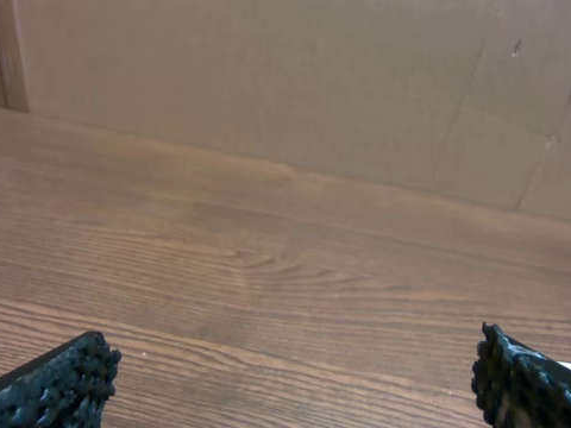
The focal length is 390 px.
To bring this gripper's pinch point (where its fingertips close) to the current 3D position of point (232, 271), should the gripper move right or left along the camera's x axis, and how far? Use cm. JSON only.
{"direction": "left", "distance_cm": 5.4}

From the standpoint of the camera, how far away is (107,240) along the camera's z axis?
1.296 ft

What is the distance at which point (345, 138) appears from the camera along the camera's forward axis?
59.6 centimetres

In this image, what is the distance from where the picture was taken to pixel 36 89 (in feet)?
2.070

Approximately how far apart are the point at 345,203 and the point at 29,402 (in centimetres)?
48.9

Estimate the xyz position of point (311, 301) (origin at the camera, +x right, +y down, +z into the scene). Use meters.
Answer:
(0.024, 0.082, 0.361)

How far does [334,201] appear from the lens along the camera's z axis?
1.776ft

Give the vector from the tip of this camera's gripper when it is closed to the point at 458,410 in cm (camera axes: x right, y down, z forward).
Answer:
(12.6, 11.2, 18.5)

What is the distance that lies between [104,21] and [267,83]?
9.89 inches

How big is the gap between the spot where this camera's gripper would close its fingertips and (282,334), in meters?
0.235

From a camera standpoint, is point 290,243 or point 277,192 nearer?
point 290,243

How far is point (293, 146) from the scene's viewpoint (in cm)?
61.4

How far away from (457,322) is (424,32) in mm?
381

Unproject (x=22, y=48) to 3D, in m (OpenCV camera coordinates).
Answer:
(-0.404, -0.255, 0.602)

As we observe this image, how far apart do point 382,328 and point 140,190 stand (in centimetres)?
33.4

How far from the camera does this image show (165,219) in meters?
0.444

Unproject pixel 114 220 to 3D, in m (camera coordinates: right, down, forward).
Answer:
(-0.186, 0.007, 0.428)

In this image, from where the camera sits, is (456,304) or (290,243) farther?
(290,243)

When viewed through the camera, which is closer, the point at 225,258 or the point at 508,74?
the point at 225,258

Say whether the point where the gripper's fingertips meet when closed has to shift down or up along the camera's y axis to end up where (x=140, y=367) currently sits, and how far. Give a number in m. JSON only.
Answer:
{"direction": "down", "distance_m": 0.076}

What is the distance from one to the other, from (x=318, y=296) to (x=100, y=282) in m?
0.196

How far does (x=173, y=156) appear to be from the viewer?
0.594 meters

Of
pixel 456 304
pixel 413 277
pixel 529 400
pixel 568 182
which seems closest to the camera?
pixel 529 400

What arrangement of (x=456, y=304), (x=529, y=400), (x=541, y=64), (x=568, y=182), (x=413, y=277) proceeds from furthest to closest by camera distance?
(x=568, y=182)
(x=541, y=64)
(x=413, y=277)
(x=456, y=304)
(x=529, y=400)

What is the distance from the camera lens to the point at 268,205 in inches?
19.86

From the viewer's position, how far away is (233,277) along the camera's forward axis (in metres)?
0.374

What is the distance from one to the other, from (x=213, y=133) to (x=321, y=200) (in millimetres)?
215
